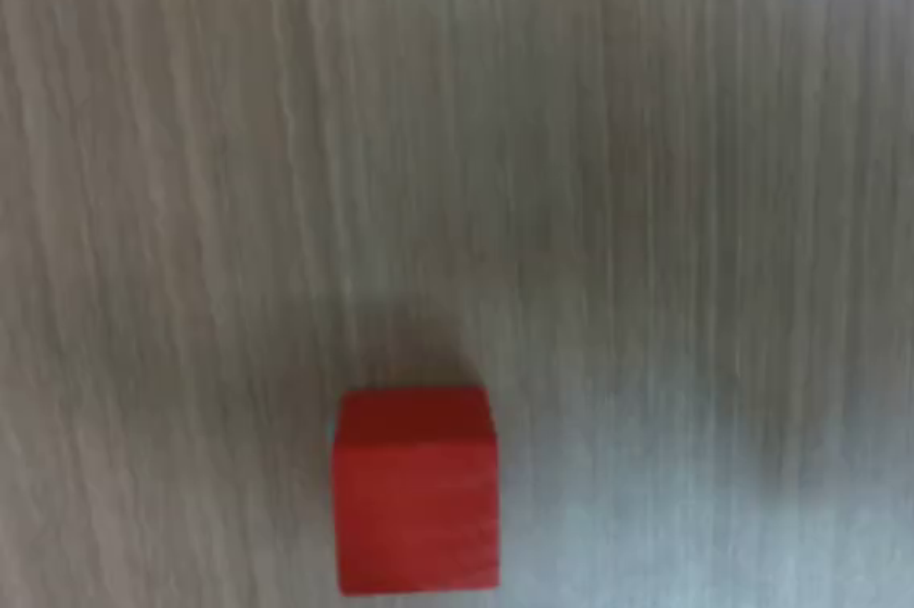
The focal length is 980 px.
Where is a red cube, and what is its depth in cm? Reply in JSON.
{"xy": [415, 501], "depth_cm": 14.7}
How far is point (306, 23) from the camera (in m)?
0.152
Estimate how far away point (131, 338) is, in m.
0.162
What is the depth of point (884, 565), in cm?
18.8
